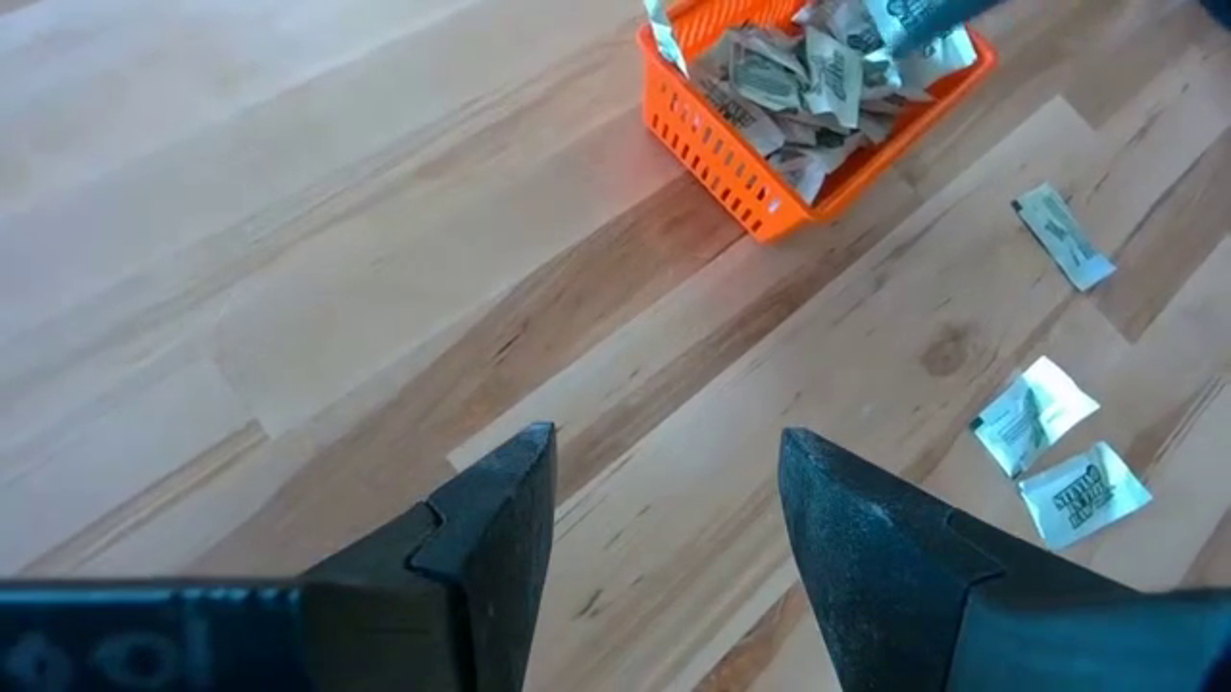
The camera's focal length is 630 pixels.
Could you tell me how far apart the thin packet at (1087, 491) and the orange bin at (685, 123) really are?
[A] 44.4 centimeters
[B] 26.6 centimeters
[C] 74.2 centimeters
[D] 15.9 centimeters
B
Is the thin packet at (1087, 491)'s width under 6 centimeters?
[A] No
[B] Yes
B
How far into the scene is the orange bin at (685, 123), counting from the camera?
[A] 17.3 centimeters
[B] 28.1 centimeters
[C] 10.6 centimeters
B
